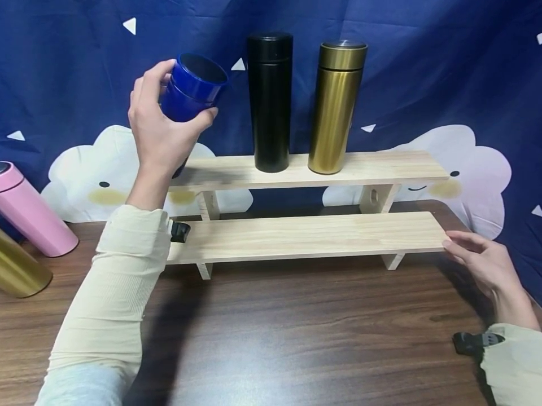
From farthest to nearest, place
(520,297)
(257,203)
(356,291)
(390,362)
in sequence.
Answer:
(257,203)
(356,291)
(390,362)
(520,297)

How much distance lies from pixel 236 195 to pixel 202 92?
32.2cm

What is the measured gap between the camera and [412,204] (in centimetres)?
70.0

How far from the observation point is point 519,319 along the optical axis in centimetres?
35.0

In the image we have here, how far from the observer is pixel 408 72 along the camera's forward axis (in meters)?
0.41

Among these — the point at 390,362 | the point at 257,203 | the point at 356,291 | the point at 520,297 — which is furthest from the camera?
the point at 257,203

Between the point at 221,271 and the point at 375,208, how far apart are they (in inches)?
14.14

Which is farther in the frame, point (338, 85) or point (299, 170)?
point (299, 170)

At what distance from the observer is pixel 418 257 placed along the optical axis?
1.821 feet

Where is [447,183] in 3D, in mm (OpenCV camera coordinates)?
(438, -53, 657)

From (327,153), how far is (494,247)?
0.32 m

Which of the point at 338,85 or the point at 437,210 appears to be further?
the point at 437,210

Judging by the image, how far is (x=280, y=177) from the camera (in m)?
0.49

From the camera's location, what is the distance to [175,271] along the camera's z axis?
1.808 feet

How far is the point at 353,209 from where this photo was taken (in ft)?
2.31

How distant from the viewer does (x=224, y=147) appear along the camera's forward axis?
0.57m

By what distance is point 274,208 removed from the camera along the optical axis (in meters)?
0.67

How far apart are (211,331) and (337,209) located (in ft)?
1.43

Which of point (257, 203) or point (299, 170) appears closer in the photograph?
point (299, 170)

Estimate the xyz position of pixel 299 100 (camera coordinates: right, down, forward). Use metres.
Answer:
(0.051, -0.201, 0.474)

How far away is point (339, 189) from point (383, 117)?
227 millimetres

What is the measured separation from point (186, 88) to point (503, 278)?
0.52m

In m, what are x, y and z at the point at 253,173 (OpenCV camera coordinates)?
(-0.033, -0.060, 0.498)
